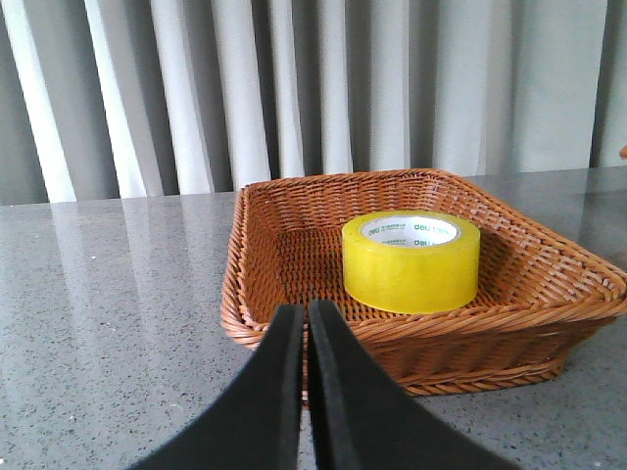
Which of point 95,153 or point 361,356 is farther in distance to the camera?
point 95,153

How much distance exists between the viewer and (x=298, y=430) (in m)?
0.086

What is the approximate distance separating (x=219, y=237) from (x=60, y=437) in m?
0.316

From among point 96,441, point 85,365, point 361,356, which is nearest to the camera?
point 361,356

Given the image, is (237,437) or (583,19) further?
(583,19)

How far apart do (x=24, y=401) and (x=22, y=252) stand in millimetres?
311

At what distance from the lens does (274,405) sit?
7.1 cm

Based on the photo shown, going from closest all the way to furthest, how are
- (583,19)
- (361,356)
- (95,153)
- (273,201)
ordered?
(361,356)
(273,201)
(583,19)
(95,153)

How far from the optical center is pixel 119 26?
0.678 metres

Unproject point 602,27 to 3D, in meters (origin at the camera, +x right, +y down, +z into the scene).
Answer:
(0.414, -0.265, 0.692)

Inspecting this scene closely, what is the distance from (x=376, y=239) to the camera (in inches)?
16.81

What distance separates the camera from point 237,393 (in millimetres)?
75

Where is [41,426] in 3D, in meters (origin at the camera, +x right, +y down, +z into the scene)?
(-0.160, 0.125, 0.284)

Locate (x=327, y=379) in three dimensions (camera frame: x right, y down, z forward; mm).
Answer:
(2, 27, 79)

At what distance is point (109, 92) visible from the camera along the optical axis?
703 millimetres

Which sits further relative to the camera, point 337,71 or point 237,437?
point 337,71

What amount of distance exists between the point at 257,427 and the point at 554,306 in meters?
0.231

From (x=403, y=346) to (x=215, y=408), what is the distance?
0.646ft

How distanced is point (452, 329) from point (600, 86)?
0.660 meters

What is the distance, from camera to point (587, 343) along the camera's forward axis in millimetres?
333

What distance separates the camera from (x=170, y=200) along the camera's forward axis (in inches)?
29.09

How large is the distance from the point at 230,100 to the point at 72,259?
1.080 ft

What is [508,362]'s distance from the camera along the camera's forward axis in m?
0.286
